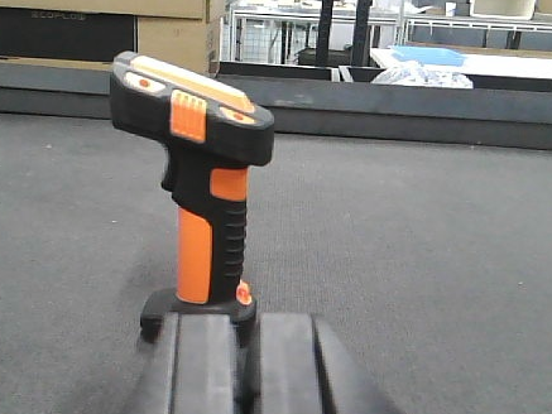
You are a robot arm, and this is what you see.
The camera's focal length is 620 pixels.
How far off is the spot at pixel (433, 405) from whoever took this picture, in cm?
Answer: 38.0 cm
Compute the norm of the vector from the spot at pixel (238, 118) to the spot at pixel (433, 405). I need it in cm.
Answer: 20.7 cm
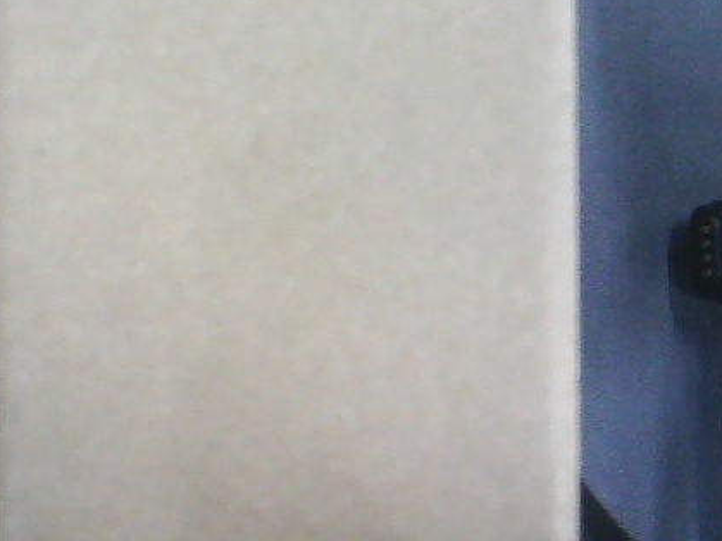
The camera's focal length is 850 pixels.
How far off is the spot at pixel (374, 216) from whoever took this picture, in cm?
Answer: 8.0 cm
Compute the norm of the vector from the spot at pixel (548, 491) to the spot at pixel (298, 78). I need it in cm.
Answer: 4.5 cm
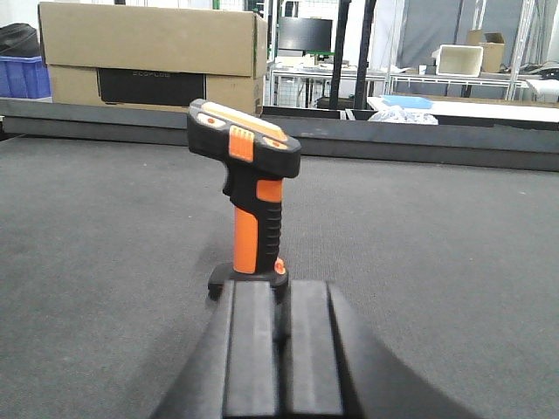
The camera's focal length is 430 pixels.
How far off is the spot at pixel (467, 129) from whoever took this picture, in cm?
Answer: 94.0 cm
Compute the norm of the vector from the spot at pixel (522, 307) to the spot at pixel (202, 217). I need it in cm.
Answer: 40.1 cm
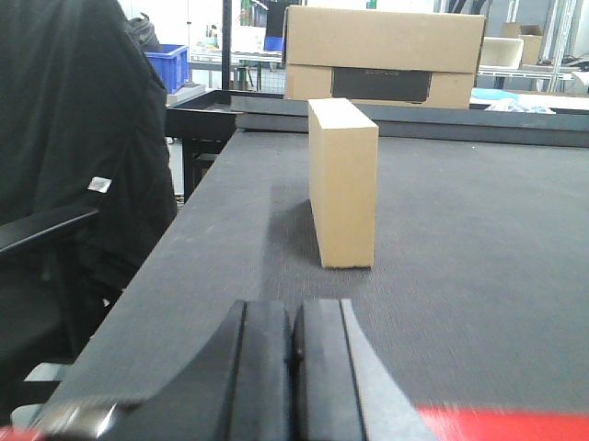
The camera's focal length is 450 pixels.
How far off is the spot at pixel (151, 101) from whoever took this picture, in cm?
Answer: 103.1 cm
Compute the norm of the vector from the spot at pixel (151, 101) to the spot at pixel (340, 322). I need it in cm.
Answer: 101.9 cm
